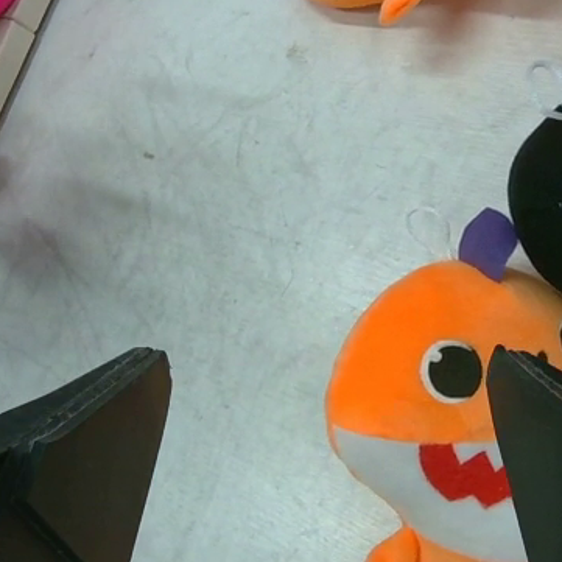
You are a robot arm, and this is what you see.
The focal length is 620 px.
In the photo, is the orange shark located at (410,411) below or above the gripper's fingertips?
below
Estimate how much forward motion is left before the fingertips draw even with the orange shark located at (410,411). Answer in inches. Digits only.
1.2
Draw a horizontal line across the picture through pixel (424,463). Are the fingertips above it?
yes
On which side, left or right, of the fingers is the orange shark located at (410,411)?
right
